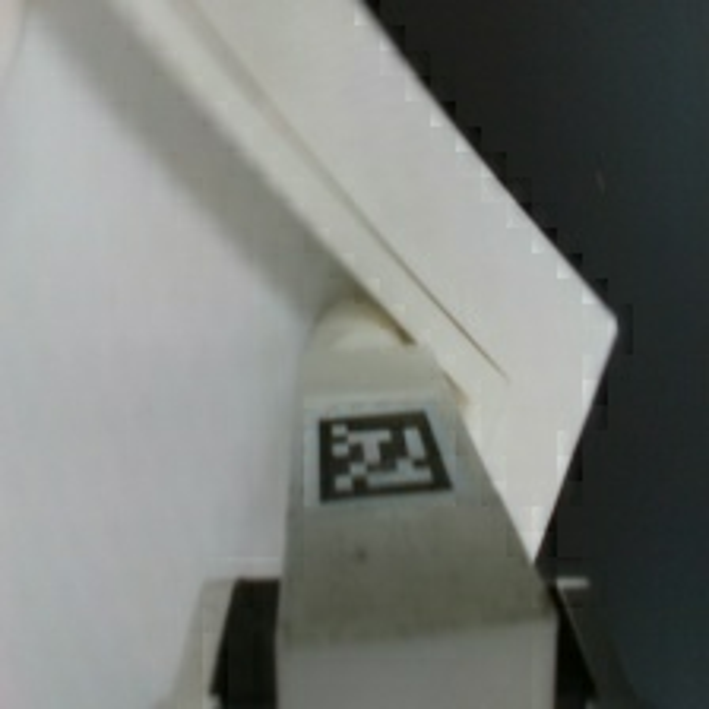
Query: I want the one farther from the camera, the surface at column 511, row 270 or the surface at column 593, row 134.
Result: The surface at column 593, row 134.
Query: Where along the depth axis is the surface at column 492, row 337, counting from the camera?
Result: Approx. 11.8 cm.
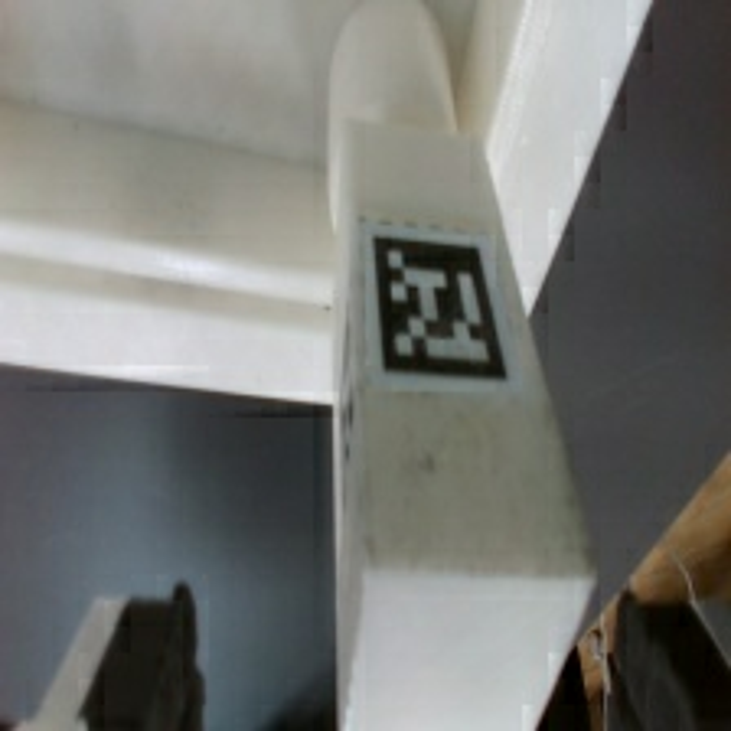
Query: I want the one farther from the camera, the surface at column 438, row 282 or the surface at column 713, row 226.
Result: The surface at column 713, row 226.
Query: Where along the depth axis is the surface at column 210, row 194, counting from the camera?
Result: Approx. 14.6 cm.
